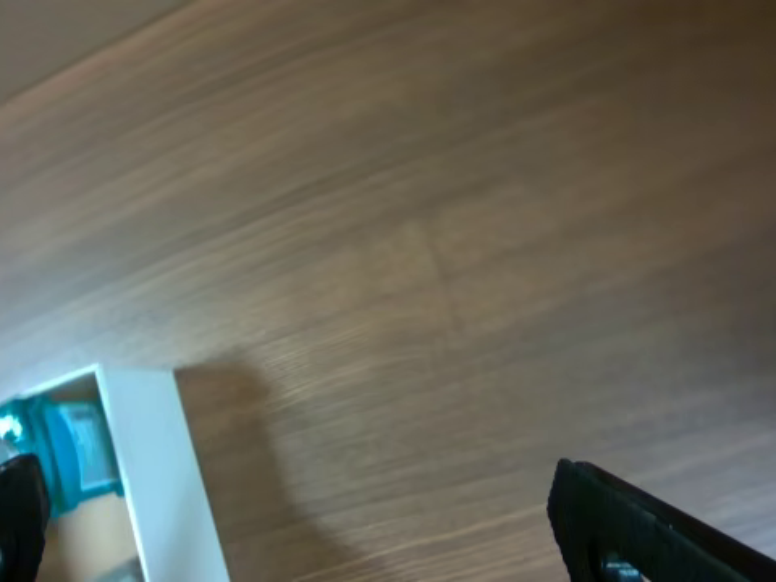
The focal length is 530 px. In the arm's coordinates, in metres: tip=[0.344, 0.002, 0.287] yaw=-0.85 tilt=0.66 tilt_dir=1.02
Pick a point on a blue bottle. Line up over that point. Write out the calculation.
Blue bottle: pixel (55, 430)
Going straight down, the gripper lands at: (404, 416)
Offset right in the image ≈ -0.211 m
Offset up in the image ≈ -0.009 m
Image right, in the arm's axes = (cos(yaw), sin(yaw)) = (cos(-0.85), sin(-0.85)) = (0.660, -0.751)
Image up, in the arm's axes = (-sin(yaw), cos(yaw)) = (0.751, 0.660)
Move = offset right × image right + offset up × image up = -0.211 × (0.660, -0.751) + (-0.009) × (0.751, 0.660) = (-0.146, 0.153) m
Target = tip + move = (0.344, 0.002) + (-0.146, 0.153) = (0.198, 0.155) m
Length of the move = √((-0.146)² + 0.153²) = 0.211 m
Lined up to begin with (within 0.02 m)? 0.211 ≥ 0.02, so no
